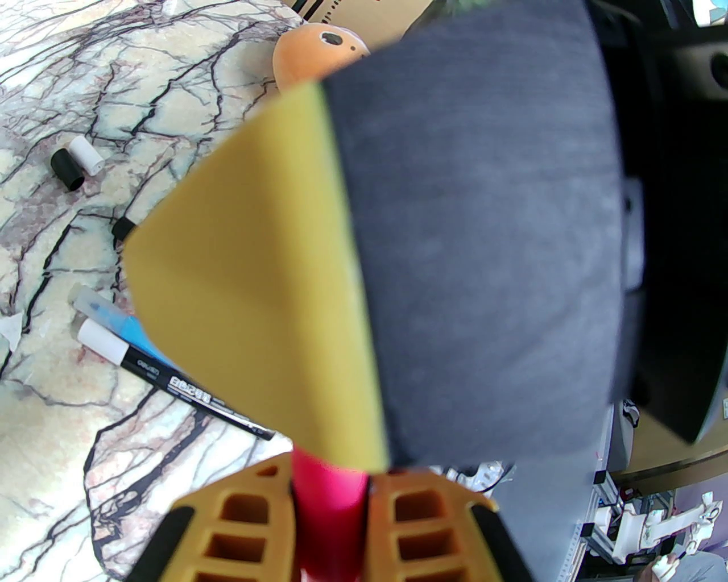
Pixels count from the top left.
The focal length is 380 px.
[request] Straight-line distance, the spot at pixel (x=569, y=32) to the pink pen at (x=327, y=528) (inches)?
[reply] 3.1
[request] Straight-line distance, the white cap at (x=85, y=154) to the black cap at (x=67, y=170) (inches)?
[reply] 0.7
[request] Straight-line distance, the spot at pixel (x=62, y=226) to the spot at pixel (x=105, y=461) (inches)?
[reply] 6.0
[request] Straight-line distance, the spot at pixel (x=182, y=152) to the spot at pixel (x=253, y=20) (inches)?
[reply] 9.9
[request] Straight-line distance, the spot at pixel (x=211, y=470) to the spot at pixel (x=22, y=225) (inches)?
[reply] 8.0
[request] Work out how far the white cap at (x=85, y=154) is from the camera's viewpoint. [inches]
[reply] 8.3
